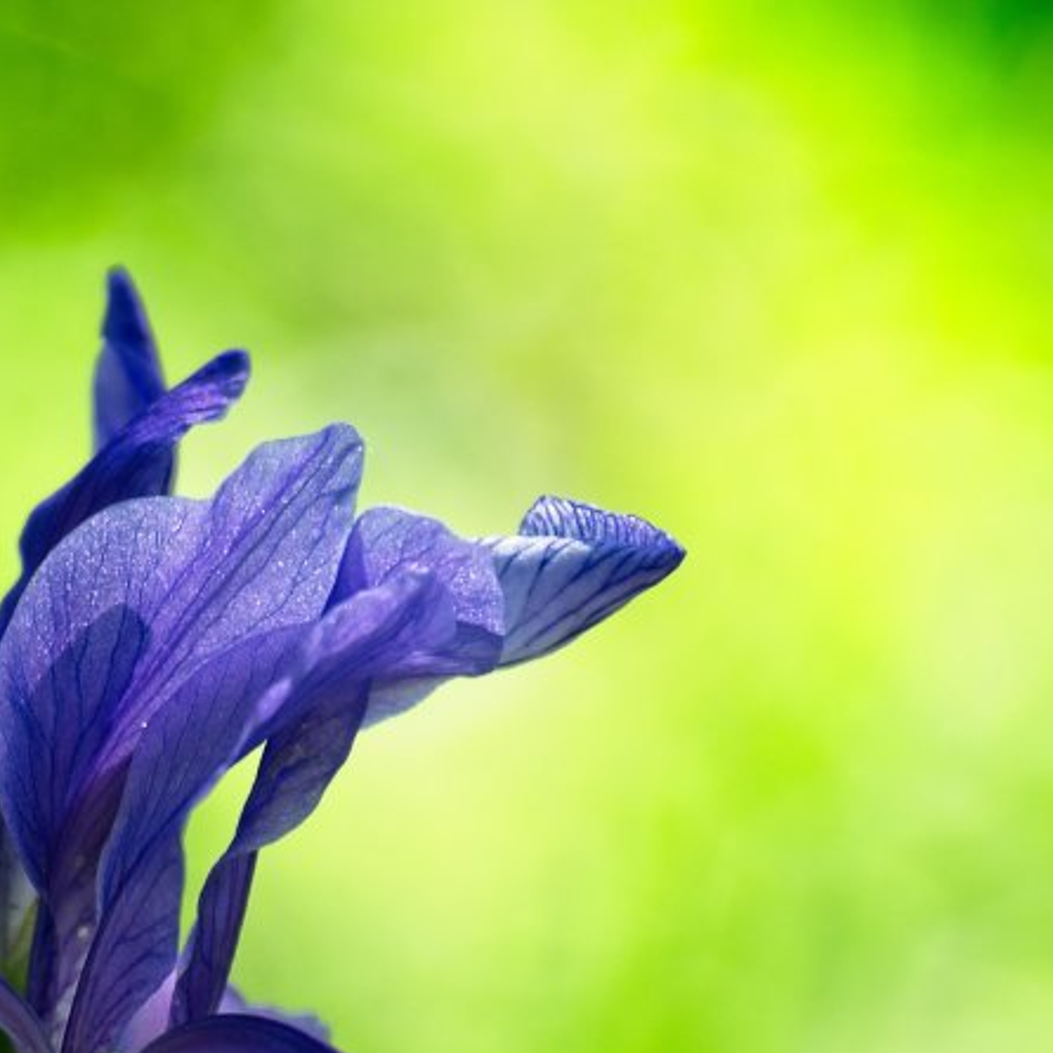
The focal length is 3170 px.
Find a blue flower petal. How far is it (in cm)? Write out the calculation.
Location: (147, 648)
Edge pixels: (31, 997), (336, 426)
Apparent size = sqrt((336 - 31)**2 + (997 - 426)**2) = 647 px
Real size ~ 4.8 cm
Depth = focal length * real size / apparent size = 3170 * 4.8 / 647 = 23.5 cm
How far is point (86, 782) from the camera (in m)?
0.24
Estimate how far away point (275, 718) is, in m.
0.23
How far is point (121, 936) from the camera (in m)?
0.24
